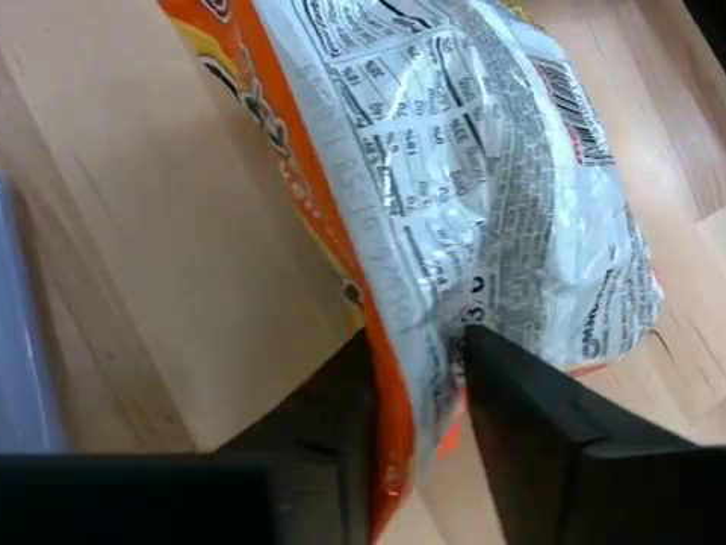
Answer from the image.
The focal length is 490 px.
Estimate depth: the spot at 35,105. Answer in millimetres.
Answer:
About 134 millimetres.
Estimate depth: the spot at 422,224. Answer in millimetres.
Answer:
About 86 millimetres.
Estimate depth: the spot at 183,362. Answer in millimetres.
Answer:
About 131 millimetres.
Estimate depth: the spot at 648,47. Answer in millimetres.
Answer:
About 179 millimetres.
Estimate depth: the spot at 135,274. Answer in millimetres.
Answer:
About 132 millimetres.
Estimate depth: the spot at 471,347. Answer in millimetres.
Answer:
About 95 millimetres.
